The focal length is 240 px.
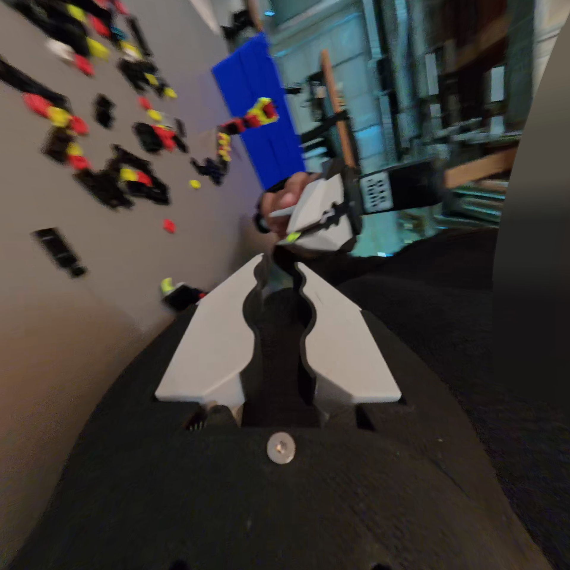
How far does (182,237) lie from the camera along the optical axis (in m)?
0.192

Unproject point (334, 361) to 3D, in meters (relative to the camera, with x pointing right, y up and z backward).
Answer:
(0.015, -0.023, -0.074)

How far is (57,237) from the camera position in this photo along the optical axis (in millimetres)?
101

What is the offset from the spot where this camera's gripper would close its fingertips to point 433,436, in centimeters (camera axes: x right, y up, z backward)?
(3.5, -5.0, 9.7)

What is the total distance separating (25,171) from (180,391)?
11.6 cm

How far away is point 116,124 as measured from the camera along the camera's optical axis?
0.158m

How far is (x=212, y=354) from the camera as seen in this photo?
0.075 metres

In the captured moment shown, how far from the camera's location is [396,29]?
3945 millimetres

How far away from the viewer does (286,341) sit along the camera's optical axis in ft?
0.774

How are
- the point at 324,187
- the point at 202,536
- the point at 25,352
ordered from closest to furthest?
the point at 202,536 < the point at 25,352 < the point at 324,187

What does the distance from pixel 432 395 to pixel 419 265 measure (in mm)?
287

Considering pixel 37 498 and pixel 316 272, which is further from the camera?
pixel 316 272

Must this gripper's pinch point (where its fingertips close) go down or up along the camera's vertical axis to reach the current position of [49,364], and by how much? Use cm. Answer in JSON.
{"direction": "down", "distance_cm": 4.4}

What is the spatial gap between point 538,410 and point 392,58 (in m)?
6.242

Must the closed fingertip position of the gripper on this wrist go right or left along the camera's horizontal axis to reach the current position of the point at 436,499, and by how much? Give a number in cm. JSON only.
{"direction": "right", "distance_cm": 2.7}

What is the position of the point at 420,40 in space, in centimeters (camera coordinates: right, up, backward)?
(199.8, 361.7, -353.4)

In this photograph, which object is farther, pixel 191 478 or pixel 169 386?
pixel 169 386

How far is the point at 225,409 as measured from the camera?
60mm

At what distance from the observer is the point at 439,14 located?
3.343 meters

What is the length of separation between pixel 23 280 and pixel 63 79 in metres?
0.119

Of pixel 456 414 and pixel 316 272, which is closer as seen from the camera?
pixel 456 414

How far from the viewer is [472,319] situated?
21.4cm

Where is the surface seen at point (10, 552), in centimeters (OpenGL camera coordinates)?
(-8.0, -7.8, -7.0)

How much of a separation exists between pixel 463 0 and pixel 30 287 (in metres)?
5.307

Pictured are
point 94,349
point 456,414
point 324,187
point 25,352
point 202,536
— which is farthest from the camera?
point 324,187

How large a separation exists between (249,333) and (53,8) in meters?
0.204

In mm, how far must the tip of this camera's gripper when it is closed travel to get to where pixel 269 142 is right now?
414
